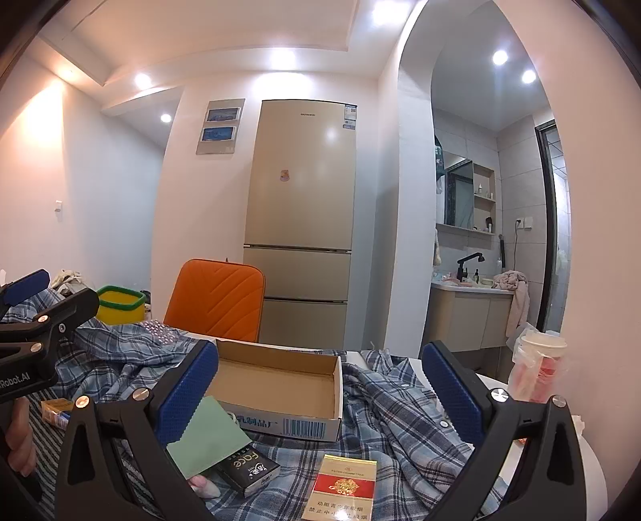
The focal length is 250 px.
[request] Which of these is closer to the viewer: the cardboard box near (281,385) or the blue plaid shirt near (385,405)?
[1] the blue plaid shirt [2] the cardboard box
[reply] 1
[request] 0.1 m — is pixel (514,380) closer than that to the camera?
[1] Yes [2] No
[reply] 2
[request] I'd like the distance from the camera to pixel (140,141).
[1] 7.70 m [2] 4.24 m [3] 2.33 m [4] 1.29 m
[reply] 3
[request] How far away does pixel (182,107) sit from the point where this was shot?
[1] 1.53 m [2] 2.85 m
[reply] 1
